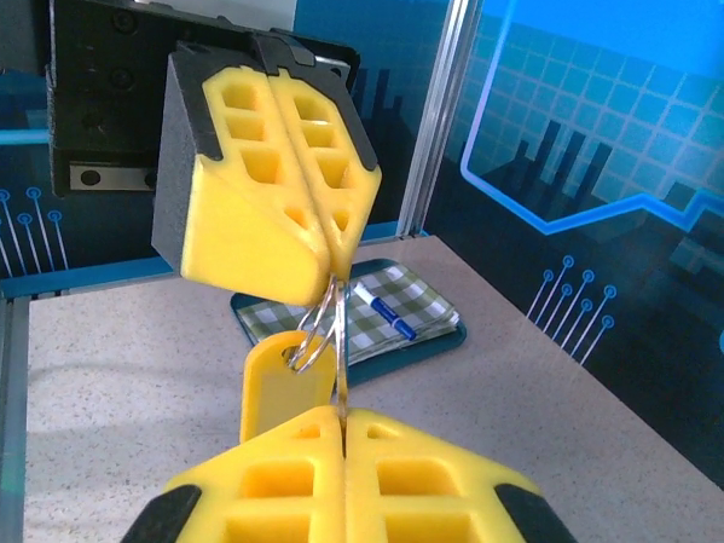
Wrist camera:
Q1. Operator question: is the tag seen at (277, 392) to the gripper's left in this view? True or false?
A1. true

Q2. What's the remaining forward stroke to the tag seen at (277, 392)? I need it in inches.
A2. 0.7

